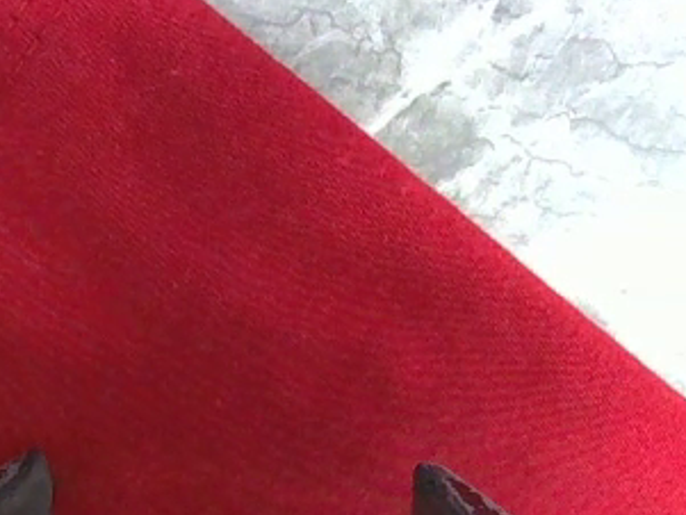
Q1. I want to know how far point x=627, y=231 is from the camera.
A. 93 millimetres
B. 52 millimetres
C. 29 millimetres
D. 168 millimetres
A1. D.

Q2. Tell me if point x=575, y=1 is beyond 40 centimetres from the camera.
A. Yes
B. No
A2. B.

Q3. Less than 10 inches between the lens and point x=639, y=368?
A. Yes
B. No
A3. A.

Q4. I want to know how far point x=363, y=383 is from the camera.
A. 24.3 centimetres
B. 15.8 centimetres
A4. B.

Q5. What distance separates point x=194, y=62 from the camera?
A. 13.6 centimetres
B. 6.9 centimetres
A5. A.

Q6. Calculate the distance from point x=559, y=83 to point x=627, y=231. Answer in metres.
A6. 0.031 metres

